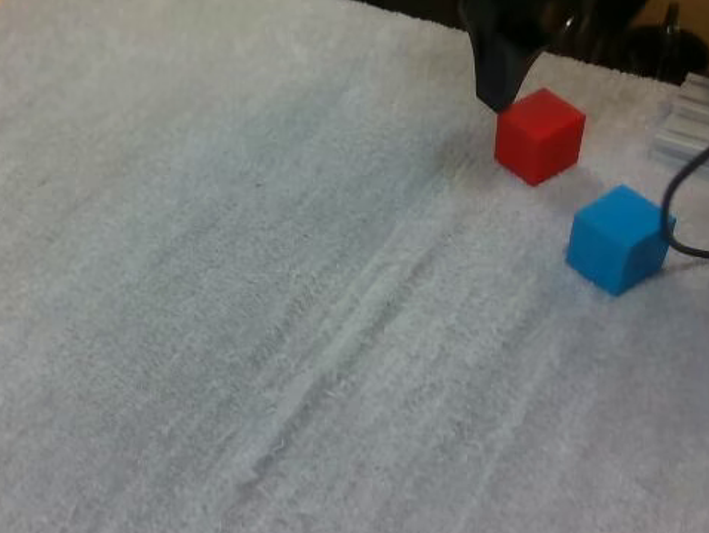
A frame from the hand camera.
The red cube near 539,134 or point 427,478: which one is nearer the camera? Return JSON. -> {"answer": "point 427,478"}
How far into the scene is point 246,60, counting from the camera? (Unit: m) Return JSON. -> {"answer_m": 0.698}
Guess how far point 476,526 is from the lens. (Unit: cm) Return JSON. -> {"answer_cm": 42.4}
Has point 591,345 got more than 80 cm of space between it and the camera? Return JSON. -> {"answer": false}
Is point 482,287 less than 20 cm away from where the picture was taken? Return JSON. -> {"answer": false}
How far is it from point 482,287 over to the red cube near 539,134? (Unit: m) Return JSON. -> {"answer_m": 0.107}
